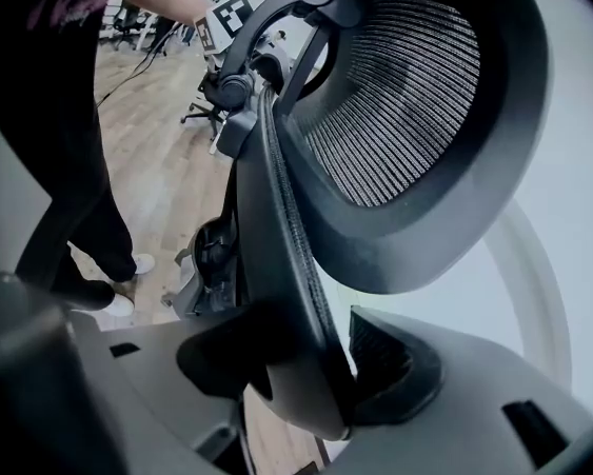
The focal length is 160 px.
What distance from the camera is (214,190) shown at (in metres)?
1.324

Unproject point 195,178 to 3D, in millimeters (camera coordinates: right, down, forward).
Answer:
(-890, -501, 1232)

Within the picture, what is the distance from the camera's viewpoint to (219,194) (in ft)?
4.400

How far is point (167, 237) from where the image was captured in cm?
91.8

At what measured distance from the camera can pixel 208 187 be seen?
1.282m

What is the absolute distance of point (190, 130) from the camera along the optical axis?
54.28 inches

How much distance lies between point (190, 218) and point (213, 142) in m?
1.039

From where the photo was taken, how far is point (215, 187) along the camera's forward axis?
133.5cm

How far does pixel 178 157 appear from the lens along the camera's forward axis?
118.1 cm

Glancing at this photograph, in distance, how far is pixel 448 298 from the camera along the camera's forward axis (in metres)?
0.519

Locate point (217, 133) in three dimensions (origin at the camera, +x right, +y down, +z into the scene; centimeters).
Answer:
(-98.7, -124.8, 163.7)
